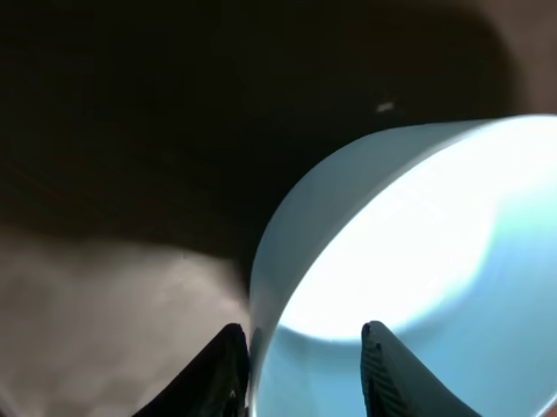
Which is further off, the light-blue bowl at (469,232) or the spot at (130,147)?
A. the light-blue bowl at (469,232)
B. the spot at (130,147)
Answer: A
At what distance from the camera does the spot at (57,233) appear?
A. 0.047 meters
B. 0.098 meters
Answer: B
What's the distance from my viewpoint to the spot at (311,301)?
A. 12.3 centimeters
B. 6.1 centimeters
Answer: A
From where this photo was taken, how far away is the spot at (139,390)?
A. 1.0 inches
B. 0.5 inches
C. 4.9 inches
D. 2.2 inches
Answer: C
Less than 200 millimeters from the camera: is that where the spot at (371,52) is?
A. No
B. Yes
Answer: B
